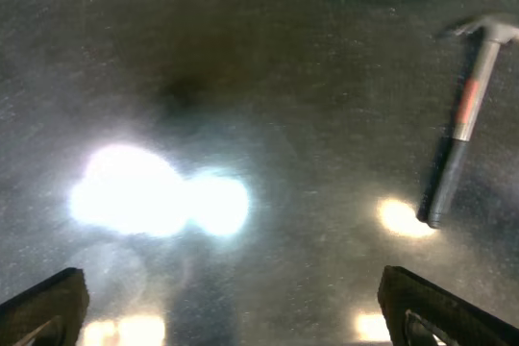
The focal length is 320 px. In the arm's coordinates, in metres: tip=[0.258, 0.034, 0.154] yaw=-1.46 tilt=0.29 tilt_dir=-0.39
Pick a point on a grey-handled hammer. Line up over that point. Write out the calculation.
Grey-handled hammer: pixel (463, 125)
Spot straight below the gripper: (209, 168)
Error right in the image ≈ 0.218 m
Error up in the image ≈ 0.034 m
Image right, in the arm's axes = (cos(yaw), sin(yaw)) = (cos(-1.46), sin(-1.46)) = (0.111, -0.994)
Image up, in the arm's axes = (-sin(yaw), cos(yaw)) = (0.994, 0.111)
Move = error right × image right + error up × image up = 0.218 × (0.111, -0.994) + 0.034 × (0.994, 0.111) = (0.058, -0.213) m
New position = tip + move = (0.258, 0.034) + (0.058, -0.213) = (0.316, -0.179) m
Distance to move = √(0.058² + (-0.213)²) = 0.221 m
Lined up to begin with (within 0.02 m)? 0.221 ≥ 0.02, so no
